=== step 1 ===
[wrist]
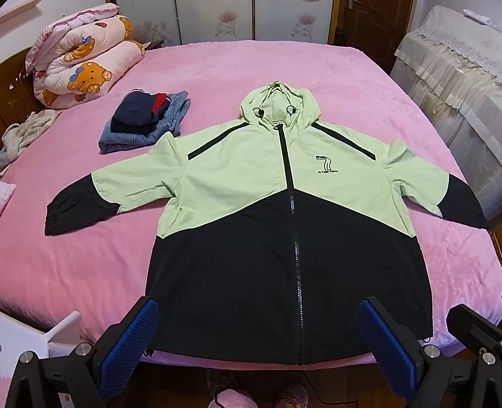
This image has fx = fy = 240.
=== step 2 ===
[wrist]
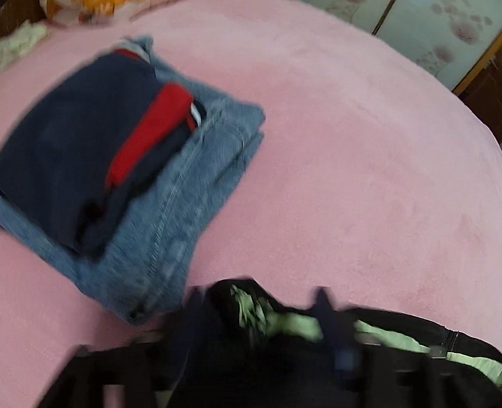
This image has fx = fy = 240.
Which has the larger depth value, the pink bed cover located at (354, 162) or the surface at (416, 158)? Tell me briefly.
The surface at (416, 158), by depth.
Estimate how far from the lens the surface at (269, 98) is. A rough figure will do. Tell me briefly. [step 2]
Maybe 34 cm.
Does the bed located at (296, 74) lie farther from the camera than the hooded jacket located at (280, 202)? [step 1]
Yes
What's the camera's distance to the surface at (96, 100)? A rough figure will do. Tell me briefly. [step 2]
Depth: 16 cm.
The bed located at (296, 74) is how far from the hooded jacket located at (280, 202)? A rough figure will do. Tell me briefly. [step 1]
approx 75 cm
